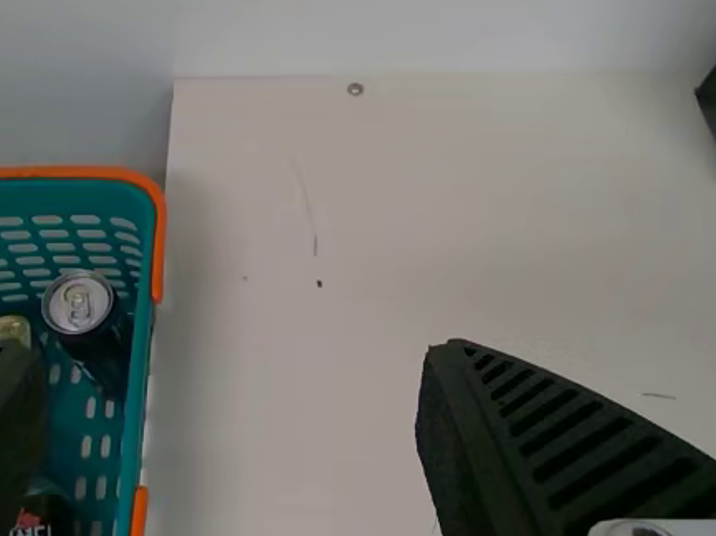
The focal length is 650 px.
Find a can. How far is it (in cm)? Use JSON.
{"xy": [83, 310], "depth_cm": 48.6}
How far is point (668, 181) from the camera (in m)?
0.55
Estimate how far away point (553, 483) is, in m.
0.08
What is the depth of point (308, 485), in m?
0.44
